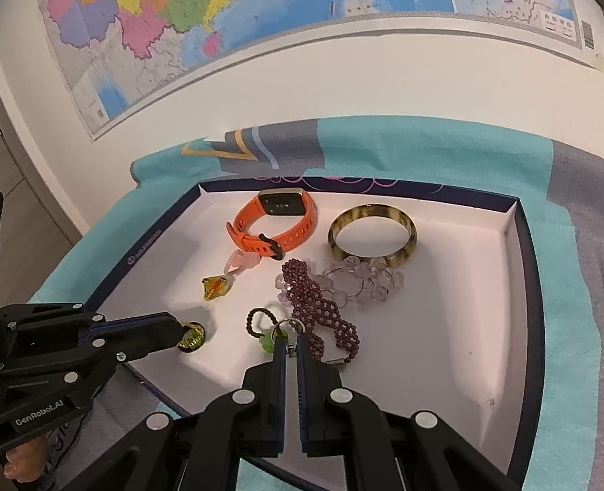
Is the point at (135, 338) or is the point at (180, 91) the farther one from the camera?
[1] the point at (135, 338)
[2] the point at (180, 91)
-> [2] the point at (180, 91)
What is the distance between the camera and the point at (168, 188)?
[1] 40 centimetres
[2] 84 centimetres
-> [1] 40 centimetres
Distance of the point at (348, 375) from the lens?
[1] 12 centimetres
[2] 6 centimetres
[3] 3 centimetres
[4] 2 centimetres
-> [1] 12 centimetres
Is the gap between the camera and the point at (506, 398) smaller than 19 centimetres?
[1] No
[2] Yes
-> [2] Yes
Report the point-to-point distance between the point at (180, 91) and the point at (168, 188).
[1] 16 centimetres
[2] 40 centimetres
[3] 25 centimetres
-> [1] 16 centimetres
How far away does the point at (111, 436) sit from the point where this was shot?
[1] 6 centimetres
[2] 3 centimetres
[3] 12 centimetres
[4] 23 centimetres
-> [3] 12 centimetres
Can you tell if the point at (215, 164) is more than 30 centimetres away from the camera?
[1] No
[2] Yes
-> [2] Yes
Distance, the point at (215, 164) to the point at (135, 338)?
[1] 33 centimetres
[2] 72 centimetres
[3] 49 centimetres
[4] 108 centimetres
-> [1] 33 centimetres
